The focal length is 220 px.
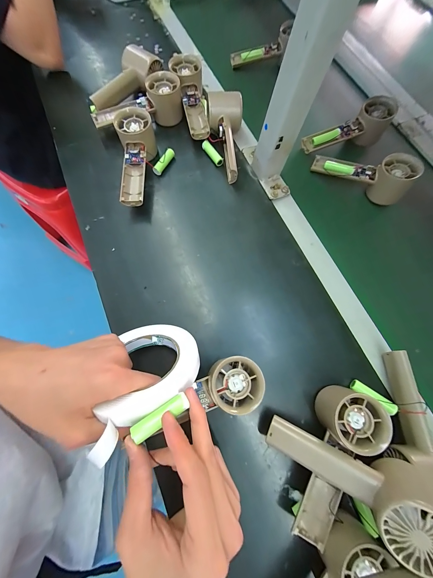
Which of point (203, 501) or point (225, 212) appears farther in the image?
point (225, 212)

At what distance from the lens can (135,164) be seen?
0.350 meters

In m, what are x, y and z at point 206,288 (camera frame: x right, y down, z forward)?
(-0.015, -0.001, 0.320)

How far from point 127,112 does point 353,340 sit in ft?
1.580

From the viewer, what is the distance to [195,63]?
38.2cm

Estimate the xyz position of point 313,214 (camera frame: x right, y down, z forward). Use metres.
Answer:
(0.199, -0.153, 0.454)

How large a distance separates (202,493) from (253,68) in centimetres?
70.0

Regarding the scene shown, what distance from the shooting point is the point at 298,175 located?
1.370ft

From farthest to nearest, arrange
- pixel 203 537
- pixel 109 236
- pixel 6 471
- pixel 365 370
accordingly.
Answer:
pixel 109 236 → pixel 365 370 → pixel 6 471 → pixel 203 537

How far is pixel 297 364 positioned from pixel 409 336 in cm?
27.7

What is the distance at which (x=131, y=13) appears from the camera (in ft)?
1.684

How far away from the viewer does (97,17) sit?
51.3 centimetres

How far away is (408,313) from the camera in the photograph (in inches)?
16.74

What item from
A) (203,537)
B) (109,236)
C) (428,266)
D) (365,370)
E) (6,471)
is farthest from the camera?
(428,266)

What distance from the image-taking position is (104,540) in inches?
13.28

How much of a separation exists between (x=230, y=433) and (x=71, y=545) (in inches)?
11.26

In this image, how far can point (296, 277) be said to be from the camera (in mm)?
327

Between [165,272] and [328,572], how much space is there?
366mm

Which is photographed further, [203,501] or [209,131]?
[209,131]

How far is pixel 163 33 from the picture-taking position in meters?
0.488

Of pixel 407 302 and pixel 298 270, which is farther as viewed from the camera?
pixel 407 302

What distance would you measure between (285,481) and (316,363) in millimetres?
143

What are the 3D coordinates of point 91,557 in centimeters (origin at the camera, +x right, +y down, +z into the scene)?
(-18.7, 40.1, 33.0)
